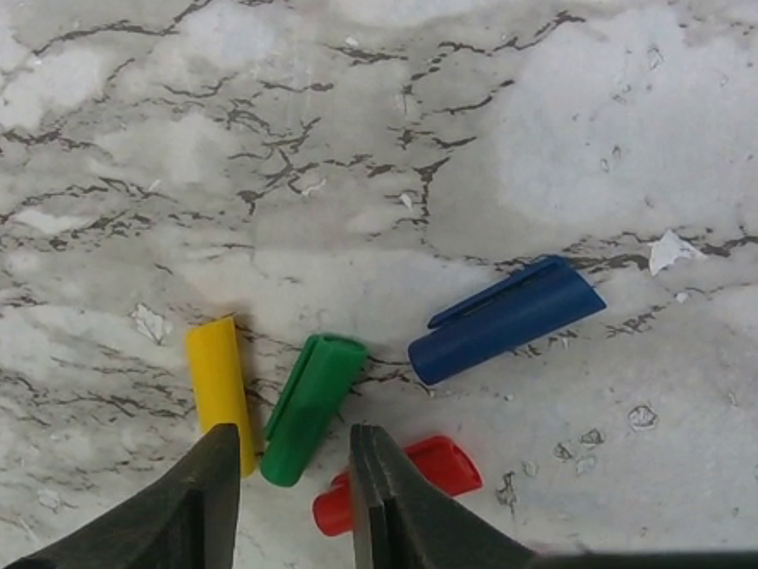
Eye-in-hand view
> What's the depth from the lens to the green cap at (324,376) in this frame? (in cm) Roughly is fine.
16 cm
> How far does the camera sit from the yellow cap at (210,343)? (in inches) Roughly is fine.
6 in
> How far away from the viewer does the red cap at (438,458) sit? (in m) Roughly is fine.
0.16 m
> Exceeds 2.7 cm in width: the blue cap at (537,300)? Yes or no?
No
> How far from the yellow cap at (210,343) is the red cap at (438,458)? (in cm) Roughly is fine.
6 cm
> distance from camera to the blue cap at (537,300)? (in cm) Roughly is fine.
14 cm
